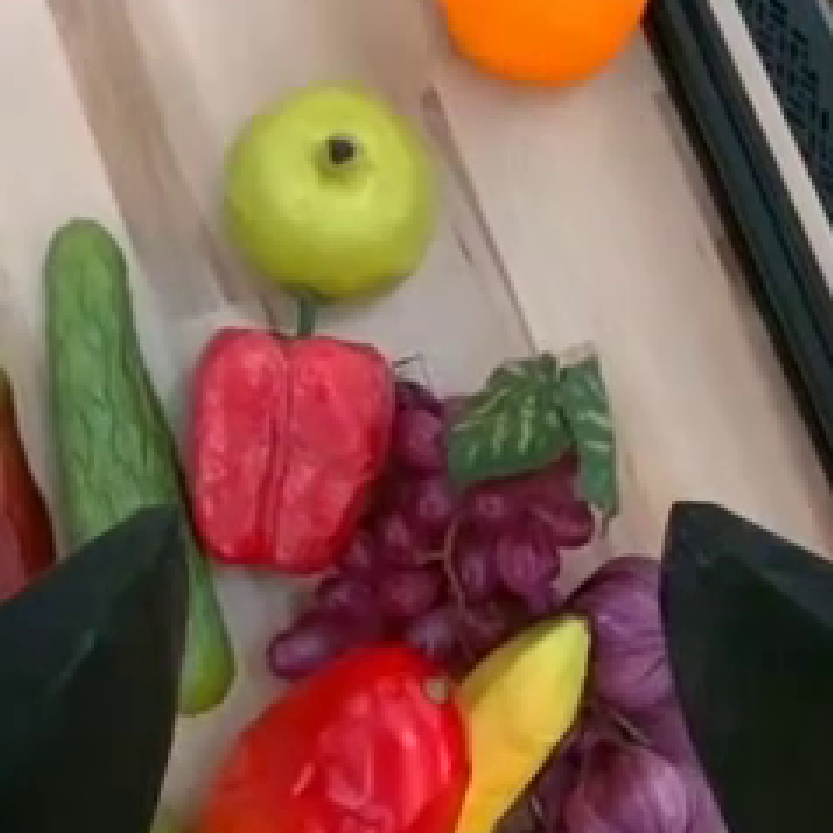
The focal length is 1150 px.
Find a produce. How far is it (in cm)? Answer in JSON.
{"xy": [344, 512], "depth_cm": 36.7}
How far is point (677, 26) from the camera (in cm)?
46.2
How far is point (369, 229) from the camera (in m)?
0.377
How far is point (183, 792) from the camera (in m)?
0.382
